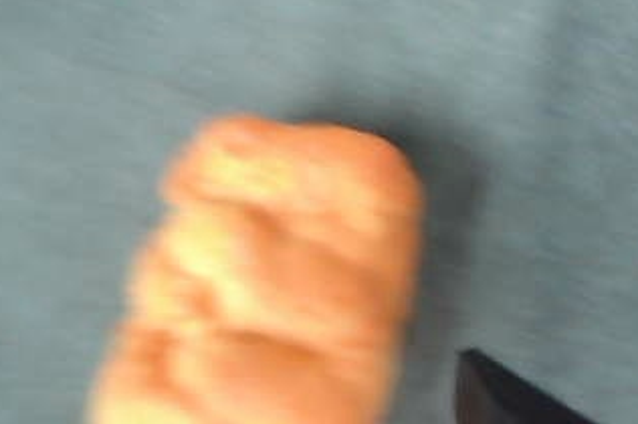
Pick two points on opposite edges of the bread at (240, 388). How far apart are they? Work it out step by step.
Physical size ≈ 5.7 cm
Endpoints: (107, 357), (384, 422)
Apparent size = sqrt((384 - 107)^2 + (422 - 357)^2) = 285 px
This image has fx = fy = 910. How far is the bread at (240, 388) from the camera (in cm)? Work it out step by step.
Distance = focal length * physical size / apparent size = 910 * 5.7 / 285 = 18.2 cm
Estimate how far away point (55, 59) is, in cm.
25.3
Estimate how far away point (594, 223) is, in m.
0.199
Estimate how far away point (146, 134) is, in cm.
23.8
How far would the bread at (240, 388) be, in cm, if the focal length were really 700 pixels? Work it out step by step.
Distance = focal length * physical size / apparent size = 700 * 5.7 / 285 = 14.0 cm
